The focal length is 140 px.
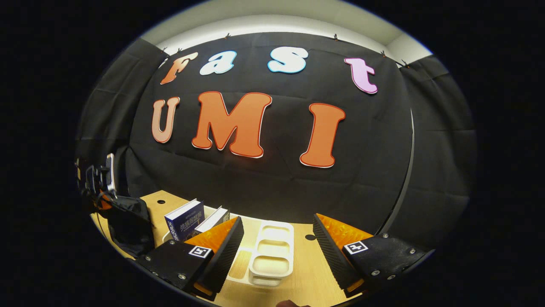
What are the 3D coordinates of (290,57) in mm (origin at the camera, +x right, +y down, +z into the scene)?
(85, -572, 522)

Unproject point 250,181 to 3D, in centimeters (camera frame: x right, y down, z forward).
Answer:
(-10.6, 13.1, 62.1)

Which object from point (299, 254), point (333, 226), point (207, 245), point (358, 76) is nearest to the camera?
point (207, 245)

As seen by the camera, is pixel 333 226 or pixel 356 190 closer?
pixel 333 226

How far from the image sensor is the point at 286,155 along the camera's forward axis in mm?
576

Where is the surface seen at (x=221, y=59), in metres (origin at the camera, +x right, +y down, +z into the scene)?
(-0.303, -0.639, 0.561)

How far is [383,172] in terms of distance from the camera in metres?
0.537

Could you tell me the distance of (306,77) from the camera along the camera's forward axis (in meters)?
0.519

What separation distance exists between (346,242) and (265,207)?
61.2cm

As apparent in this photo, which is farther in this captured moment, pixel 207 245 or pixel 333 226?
pixel 333 226

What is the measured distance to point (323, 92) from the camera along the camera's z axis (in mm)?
518

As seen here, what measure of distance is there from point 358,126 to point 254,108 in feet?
1.556

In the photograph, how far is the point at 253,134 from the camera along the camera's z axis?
571 millimetres

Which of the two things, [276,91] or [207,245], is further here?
[276,91]

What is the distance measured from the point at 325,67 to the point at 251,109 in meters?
0.445

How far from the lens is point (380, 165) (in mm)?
535

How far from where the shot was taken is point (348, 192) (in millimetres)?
576

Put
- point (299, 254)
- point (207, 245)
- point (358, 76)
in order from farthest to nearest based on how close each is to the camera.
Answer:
point (358, 76), point (299, 254), point (207, 245)

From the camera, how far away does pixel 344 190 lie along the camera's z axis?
57.7 centimetres

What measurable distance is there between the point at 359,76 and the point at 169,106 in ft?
3.538

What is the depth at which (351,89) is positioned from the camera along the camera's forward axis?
0.501m

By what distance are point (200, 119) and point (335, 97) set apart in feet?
2.132

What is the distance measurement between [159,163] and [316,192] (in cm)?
96.4
